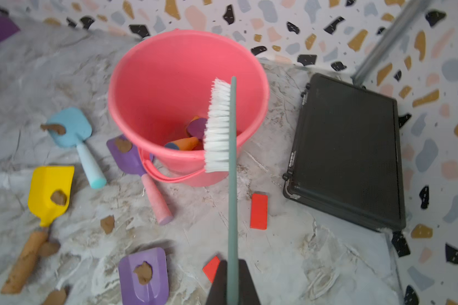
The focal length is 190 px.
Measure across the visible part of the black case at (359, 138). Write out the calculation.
True size ≈ 29.4 cm
Edges: (340, 218), (371, 91)
Size in the image = √((371 - 340)² + (218 - 91)²) = 131 px
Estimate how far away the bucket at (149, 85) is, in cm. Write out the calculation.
True size ≈ 22.8 cm
Edges: (142, 164), (227, 37)
Size in the image = √((227 - 142)² + (164 - 37)²) = 153 px
Depth = focal length × true size / size in the image = 190 × 22.8 / 153 = 28.3 cm
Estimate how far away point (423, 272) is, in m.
0.347
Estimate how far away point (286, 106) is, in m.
0.482
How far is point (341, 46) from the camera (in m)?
0.516
